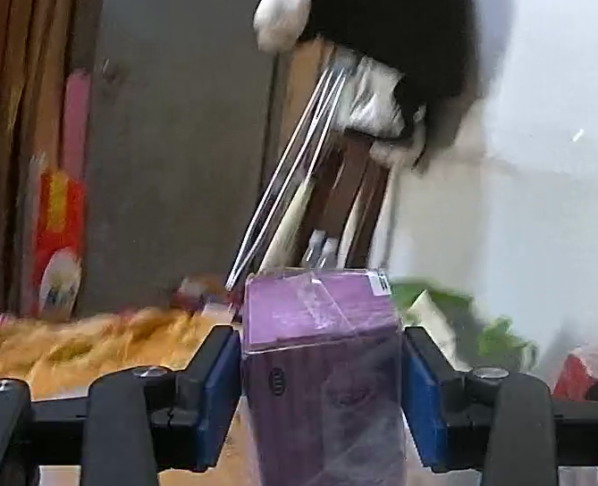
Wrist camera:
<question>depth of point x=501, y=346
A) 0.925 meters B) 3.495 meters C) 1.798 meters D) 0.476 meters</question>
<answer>A)</answer>
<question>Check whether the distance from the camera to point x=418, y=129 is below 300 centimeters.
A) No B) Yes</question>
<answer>B)</answer>
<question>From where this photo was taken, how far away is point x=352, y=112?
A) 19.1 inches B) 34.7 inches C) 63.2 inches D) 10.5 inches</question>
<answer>C)</answer>
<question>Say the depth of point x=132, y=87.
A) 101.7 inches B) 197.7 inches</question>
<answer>A)</answer>
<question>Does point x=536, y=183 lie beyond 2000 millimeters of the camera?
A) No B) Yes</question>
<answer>A)</answer>
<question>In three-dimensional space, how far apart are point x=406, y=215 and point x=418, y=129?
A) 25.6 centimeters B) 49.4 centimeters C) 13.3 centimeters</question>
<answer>A)</answer>
